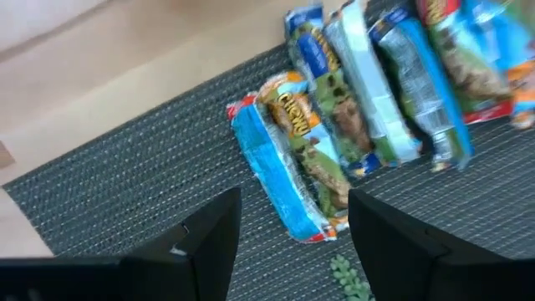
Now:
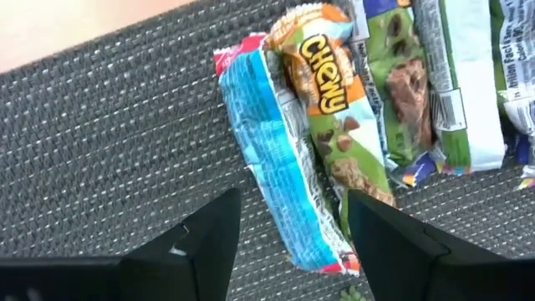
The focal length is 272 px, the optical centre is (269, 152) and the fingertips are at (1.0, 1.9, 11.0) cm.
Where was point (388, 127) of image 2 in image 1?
[338, 140]
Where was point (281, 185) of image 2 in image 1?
[276, 184]
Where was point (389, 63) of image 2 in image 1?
[333, 101]
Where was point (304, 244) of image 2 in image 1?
[297, 224]
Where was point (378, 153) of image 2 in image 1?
[334, 157]
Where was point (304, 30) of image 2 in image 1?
[278, 90]
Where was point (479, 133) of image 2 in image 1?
[396, 137]
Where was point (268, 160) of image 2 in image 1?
[267, 169]
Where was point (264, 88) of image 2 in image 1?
[258, 125]
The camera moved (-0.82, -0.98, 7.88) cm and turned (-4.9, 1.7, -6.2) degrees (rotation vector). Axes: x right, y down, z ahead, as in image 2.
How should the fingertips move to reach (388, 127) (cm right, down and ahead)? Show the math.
Match in image 1: (338, 140)
Lens distortion: small
Corrected for the turn = (338, 140) rotated by (4.9, -1.7, 6.2) degrees = (332, 124)
Shift in x = 332 - 388 = -56 px
Pixels from centre = 332 - 269 = 63 px
Depth = (focal length * move right - pixels from centre * move ahead) / shift = (272 * (-0.82) - 63 * 7.88) / (-56) = (-223.04 - 496.44) / (-56) = -719.48 / (-56) = 12.8 cm
Right of the camera = (x - centre x) * depth / focal length = (388 - 269) * 12.8 / 272 = 5.6 cm
Down from the camera = (y - centre y) * depth / focal length = (127 - 152) * 12.8 / 272 = -1.2 cm
Offset = (right, down, depth) - fingertips = (5.6, -1.2, 12.8) - (1.0, 1.9, 11.0) = (4.6, -3.1, 1.8) cm
Would closing now pinch that exact spot? no
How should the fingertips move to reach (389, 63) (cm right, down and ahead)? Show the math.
Match in image 1: (333, 101)
Lens distortion: small
Corrected for the turn = (333, 101) rotated by (4.9, -1.7, 6.2) degrees = (332, 84)
Shift in x = 332 - 389 = -57 px
Pixels from centre = 332 - 269 = 63 px
Depth = (focal length * move right - pixels from centre * move ahead) / shift = (272 * (-0.82) - 63 * 7.88) / (-57) = (-223.04 - 496.44) / (-57) = -719.48 / (-57) = 12.6 cm
Right of the camera = (x - centre x) * depth / focal length = (389 - 269) * 12.6 / 272 = 5.6 cm
Down from the camera = (y - centre y) * depth / focal length = (63 - 152) * 12.6 / 272 = -4.1 cm
Offset = (right, down, depth) - fingertips = (5.6, -4.1, 12.6) - (1.0, 1.9, 11.0) = (4.6, -6.0, 1.6) cm
Would closing now pinch that exact spot? no
